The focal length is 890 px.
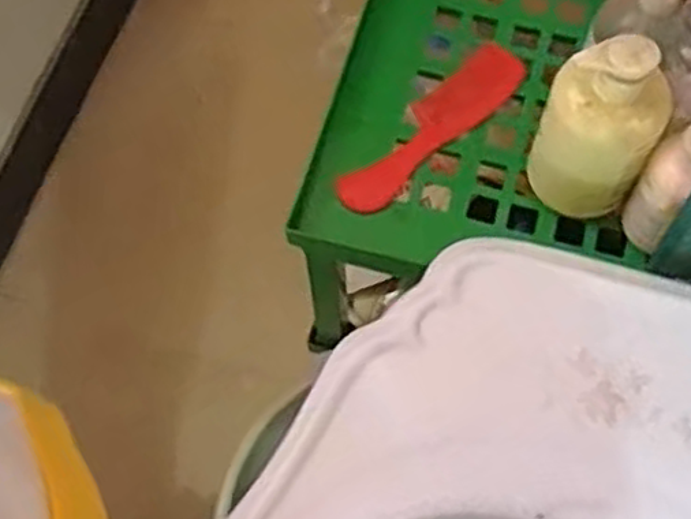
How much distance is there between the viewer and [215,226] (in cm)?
150.1

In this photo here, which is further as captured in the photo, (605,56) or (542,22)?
(542,22)

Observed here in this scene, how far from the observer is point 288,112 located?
5.075ft

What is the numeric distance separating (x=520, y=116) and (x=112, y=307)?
2.899 ft

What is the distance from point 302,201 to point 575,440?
30.1 centimetres

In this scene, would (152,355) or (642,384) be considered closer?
(642,384)

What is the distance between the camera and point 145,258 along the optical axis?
149.5 centimetres

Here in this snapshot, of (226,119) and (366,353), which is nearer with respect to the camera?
(366,353)

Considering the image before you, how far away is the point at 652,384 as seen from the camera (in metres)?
0.591

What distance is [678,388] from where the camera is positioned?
58.7cm

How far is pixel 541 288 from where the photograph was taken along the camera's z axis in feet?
2.027

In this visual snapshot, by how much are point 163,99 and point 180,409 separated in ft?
1.901

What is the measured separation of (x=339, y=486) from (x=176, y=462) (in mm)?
766

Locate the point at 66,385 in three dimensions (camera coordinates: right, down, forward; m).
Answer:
(-0.431, 0.194, 1.378)

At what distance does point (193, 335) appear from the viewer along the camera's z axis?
4.620 ft

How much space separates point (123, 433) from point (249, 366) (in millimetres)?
209

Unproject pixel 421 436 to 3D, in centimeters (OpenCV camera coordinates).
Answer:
(5.1, 11.8, 59.4)

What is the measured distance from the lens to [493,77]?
2.653 feet

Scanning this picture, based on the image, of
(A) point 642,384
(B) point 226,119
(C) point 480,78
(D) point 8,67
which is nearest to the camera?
(A) point 642,384

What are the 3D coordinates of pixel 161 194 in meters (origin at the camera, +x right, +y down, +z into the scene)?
(-0.319, -0.113, 1.542)

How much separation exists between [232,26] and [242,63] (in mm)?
80

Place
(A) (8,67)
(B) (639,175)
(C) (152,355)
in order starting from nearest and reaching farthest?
1. (B) (639,175)
2. (A) (8,67)
3. (C) (152,355)

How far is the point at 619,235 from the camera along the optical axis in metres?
0.744
